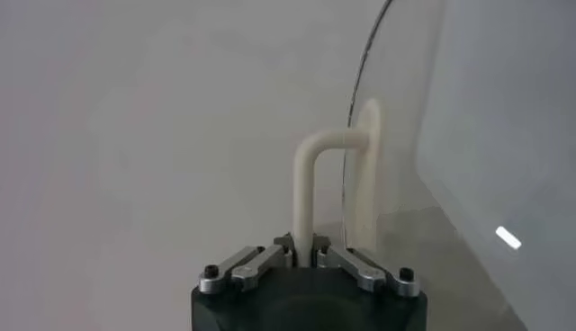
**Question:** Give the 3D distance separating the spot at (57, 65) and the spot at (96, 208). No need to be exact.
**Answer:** 25cm.

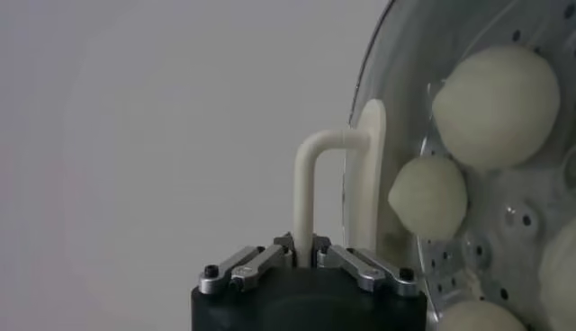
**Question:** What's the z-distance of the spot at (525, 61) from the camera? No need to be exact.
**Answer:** 17cm.

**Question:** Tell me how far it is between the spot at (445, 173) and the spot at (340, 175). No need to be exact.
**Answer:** 25cm.

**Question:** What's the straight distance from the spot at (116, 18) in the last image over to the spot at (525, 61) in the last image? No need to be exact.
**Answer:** 52cm.

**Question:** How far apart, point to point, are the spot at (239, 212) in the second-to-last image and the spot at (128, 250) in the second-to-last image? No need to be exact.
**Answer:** 23cm.

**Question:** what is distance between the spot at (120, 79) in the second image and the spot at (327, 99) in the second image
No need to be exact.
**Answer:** 33cm.

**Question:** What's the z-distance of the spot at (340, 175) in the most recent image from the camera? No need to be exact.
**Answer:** 51cm.

